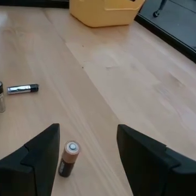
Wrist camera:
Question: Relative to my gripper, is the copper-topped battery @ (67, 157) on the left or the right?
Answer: Left.

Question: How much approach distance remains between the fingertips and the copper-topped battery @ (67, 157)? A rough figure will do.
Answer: 3 centimetres.

